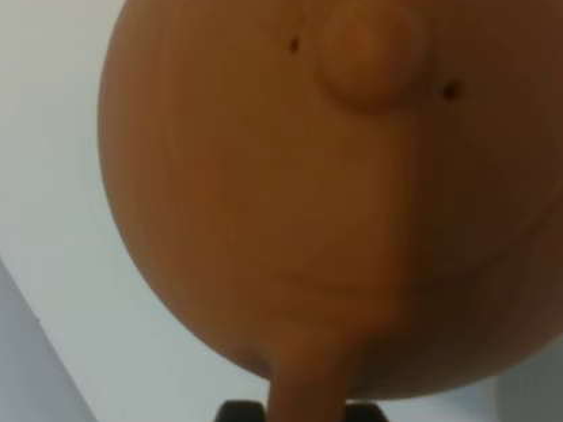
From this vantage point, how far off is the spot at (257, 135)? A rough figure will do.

By my estimate, the spot at (257, 135) is 4 inches from the camera.

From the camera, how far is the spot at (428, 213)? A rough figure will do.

Looking through the camera, the spot at (428, 213) is about 4 inches away.

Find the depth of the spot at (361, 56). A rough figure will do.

The image puts the spot at (361, 56) at a depth of 4 inches.

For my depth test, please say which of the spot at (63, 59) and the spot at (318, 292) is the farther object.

In terms of distance to the camera, between the spot at (63, 59) and the spot at (318, 292) the larger belongs to the spot at (63, 59).

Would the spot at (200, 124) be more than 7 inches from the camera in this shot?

No

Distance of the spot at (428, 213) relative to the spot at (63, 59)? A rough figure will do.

Measured in 3D, the distance from the spot at (63, 59) to the spot at (428, 213) is 10 inches.

